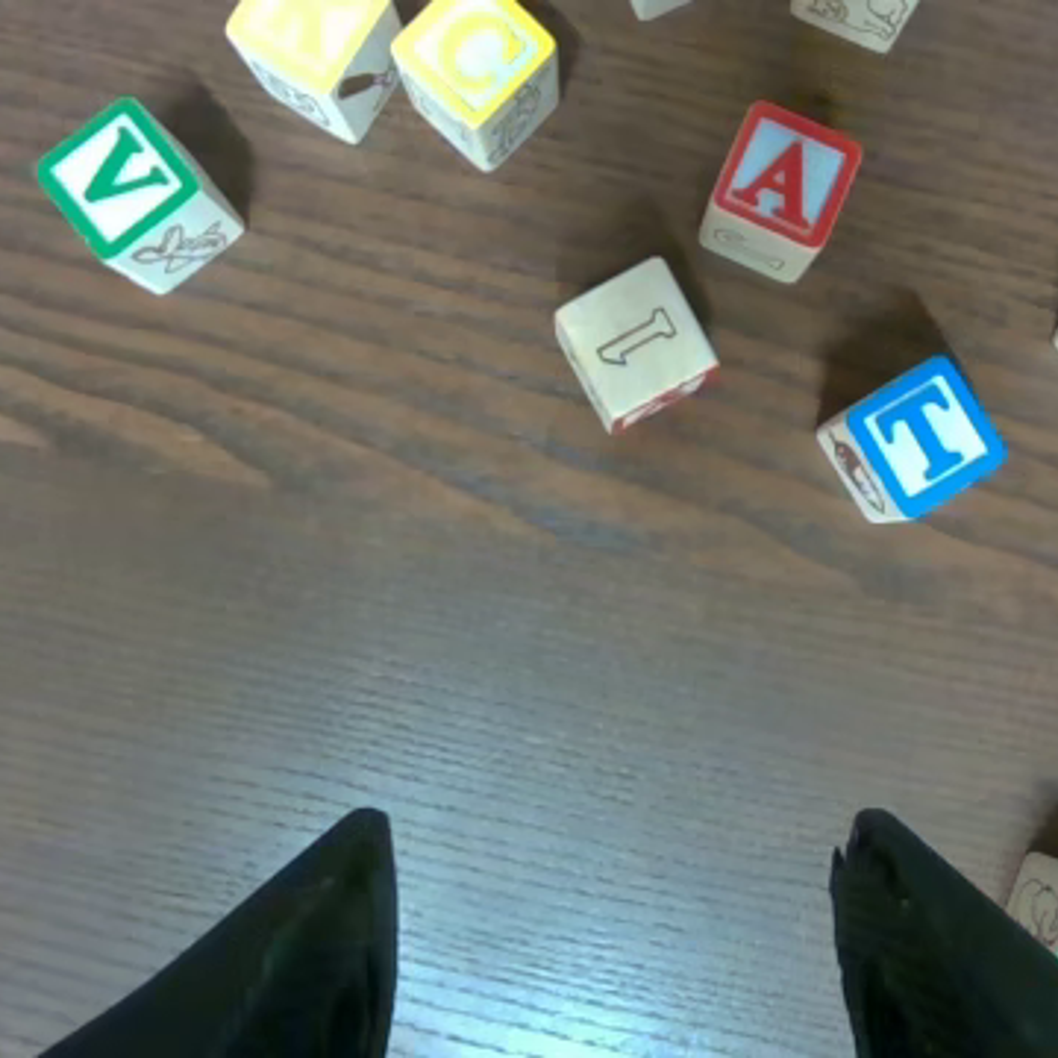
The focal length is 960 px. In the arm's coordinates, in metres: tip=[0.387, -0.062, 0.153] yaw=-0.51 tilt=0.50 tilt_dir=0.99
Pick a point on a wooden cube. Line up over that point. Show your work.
Wooden cube: pixel (633, 336)
Spot straight below the gripper: (581, 683)
Gap right in the picture ≈ 0.011 m
Gap up in the picture ≈ 0.085 m
Picture right, in the arm's axes = (cos(yaw), sin(yaw)) = (cos(-0.51), sin(-0.51)) = (0.873, -0.488)
Picture up, in the arm's axes = (-sin(yaw), cos(yaw)) = (0.488, 0.873)
Move = gap right × picture right + gap up × picture up = 0.011 × (0.873, -0.488) + 0.085 × (0.488, 0.873) = (0.051, 0.069) m
Goal = tip + move = (0.387, -0.062) + (0.051, 0.069) = (0.438, 0.007) m
Length of the move = √(0.051² + 0.069²) = 0.086 m
Lined up before moving (within 0.02 m)? 0.086 ≥ 0.02, so no
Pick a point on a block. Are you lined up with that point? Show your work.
Block: pixel (136, 195)
Spot straight below the gripper: (581, 683)
Gap right in the picture ≈ -0.107 m
Gap up in the picture ≈ 0.118 m
Picture right, in the arm's axes = (cos(yaw), sin(yaw)) = (cos(-0.51), sin(-0.51)) = (0.873, -0.488)
Picture up, in the arm's axes = (-sin(yaw), cos(yaw)) = (0.488, 0.873)
Move = gap right × picture right + gap up × picture up = -0.107 × (0.873, -0.488) + 0.118 × (0.488, 0.873) = (-0.036, 0.155) m
Goal = tip + move = (0.387, -0.062) + (-0.036, 0.155) = (0.351, 0.093) m
Length of the move = √((-0.036)² + 0.155²) = 0.159 m
Lined up (within 0.02 m)? 0.159 ≥ 0.02, so no
